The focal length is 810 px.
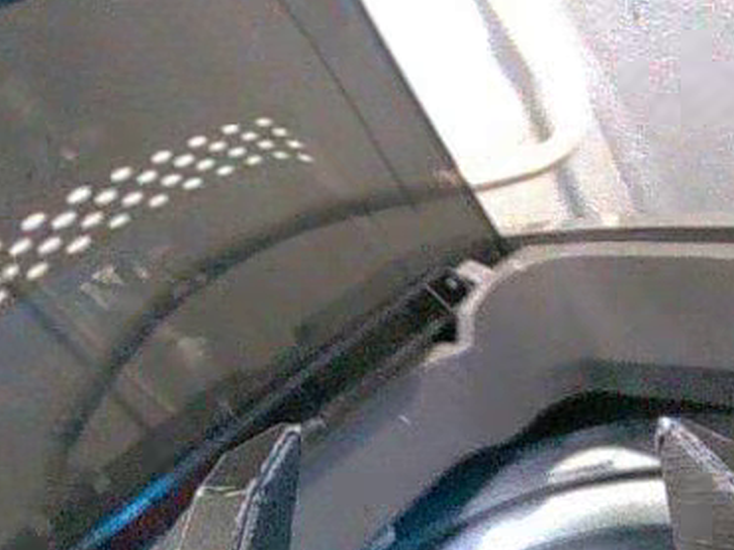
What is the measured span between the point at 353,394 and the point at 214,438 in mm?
80

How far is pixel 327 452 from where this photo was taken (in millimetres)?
436

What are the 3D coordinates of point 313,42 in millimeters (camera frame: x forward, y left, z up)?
(472, 31, 132)

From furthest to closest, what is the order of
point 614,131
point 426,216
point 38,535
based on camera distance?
point 614,131 > point 426,216 > point 38,535

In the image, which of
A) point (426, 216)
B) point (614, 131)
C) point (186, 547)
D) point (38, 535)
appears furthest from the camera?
point (614, 131)

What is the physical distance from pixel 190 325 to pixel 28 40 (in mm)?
161

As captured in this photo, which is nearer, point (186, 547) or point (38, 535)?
point (186, 547)

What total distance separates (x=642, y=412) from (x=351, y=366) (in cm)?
16.5

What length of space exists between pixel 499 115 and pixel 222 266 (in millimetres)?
401

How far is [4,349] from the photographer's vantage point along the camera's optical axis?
1.266 ft

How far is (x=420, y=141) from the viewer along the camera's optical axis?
49.4 centimetres

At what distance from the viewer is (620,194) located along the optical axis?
0.82 meters

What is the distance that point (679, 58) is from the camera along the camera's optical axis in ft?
2.40

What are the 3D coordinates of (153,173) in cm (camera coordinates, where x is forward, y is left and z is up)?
(42.8, 11.2, 5.3)

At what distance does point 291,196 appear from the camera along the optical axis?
46.0 centimetres

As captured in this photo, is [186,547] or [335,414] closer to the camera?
[186,547]

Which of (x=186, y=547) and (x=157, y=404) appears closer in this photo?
(x=186, y=547)

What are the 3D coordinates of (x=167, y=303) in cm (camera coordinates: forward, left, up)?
(42.5, 10.6, -1.6)

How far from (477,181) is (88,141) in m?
0.24

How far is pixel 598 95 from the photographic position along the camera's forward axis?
805 millimetres

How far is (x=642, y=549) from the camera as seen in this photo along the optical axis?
0.47 metres

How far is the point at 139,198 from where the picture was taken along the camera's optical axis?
1.388ft

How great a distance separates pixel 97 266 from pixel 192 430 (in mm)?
99
